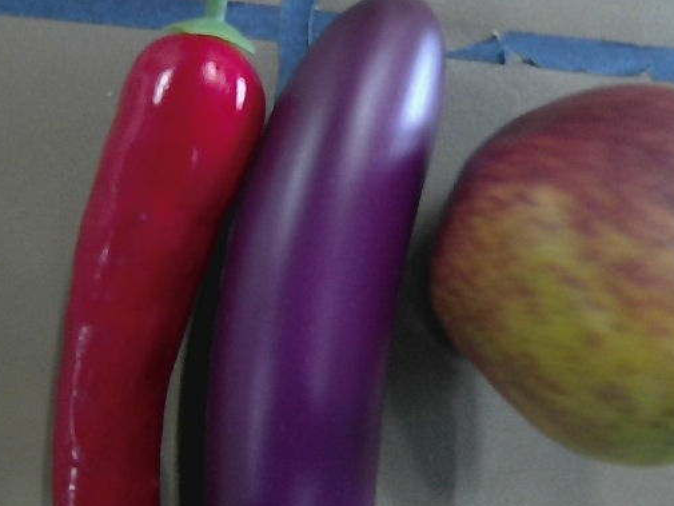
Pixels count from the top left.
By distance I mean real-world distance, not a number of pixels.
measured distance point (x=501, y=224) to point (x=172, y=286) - 7.4 cm
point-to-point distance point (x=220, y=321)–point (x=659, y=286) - 8.7 cm
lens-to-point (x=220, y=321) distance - 13.8 cm
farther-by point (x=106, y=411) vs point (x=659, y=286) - 2.9 cm
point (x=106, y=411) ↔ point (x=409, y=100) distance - 9.9 cm
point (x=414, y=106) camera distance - 13.6 cm
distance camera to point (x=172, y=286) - 14.3 cm
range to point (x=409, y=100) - 13.6 cm
